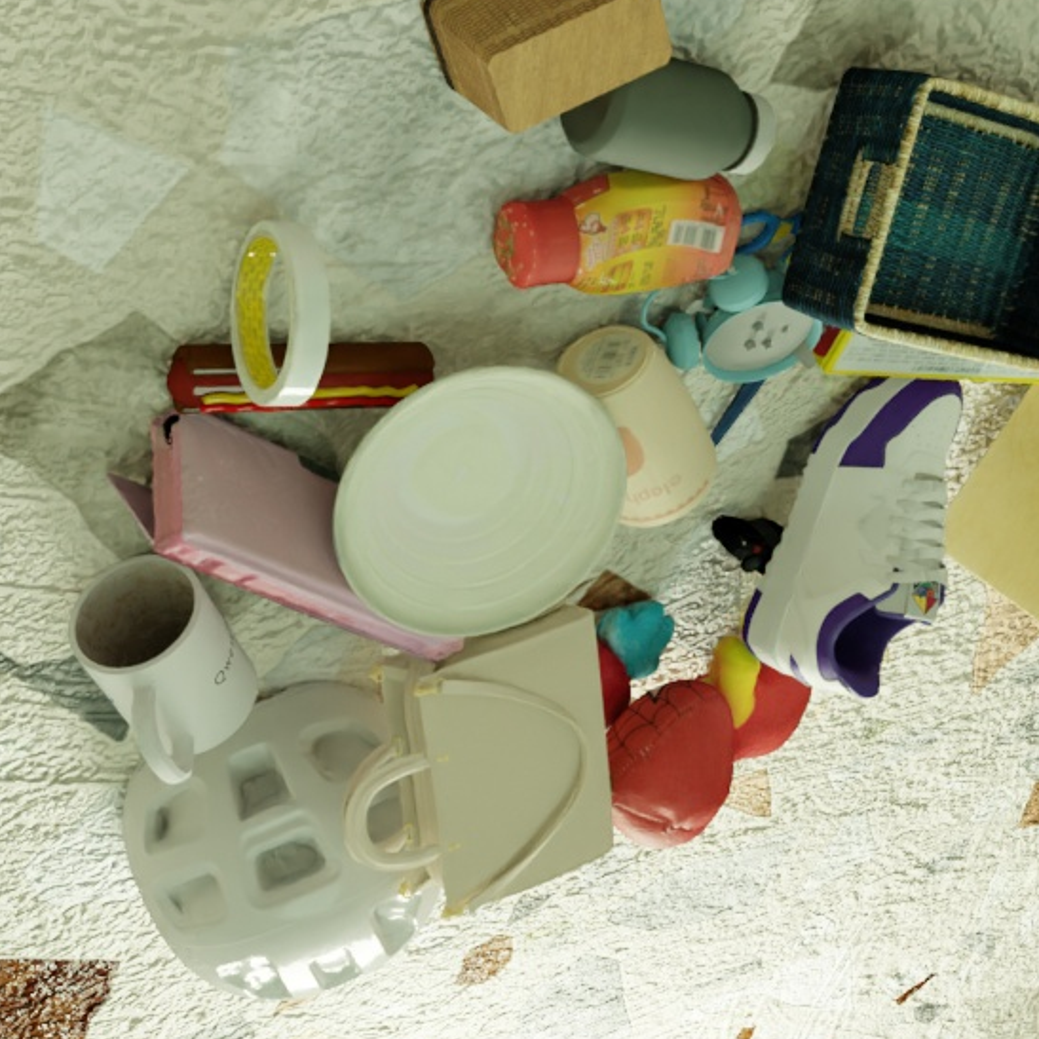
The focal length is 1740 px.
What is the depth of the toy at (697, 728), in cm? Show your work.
Opposite edges: (772, 667), (620, 833)
Real size ≈ 16.4 cm
Apparent size = √((772 - 620)² + (833 - 667)²) = 225 px
Distance from the camera = focal length × real size / apparent size = 1740 × 16.4 / 225 = 126.8 cm
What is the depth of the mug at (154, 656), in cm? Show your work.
Opposite edges: (105, 571), (219, 746)
Real size ≈ 12.4 cm
Apparent size = √((219 - 105)² + (746 - 571)²) = 209 px
Distance from the camera = focal length × real size / apparent size = 1740 × 12.4 / 209 = 103.2 cm
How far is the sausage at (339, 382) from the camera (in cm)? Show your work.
Opposite edges: (166, 378), (434, 375)
Real size ≈ 14.8 cm
Apparent size = √((434 - 166)² + (378 - 375)²) = 268 px
Distance from the camera = focal length × real size / apparent size = 1740 × 14.8 / 268 = 96.1 cm
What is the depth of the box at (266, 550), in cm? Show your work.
Opposite edges: (110, 475), (460, 640)
Real size ≈ 22.8 cm
Apparent size = √((460 - 110)² + (640 - 475)²) = 387 px
Distance from the camera = focal length × real size / apparent size = 1740 × 22.8 / 387 = 102.5 cm
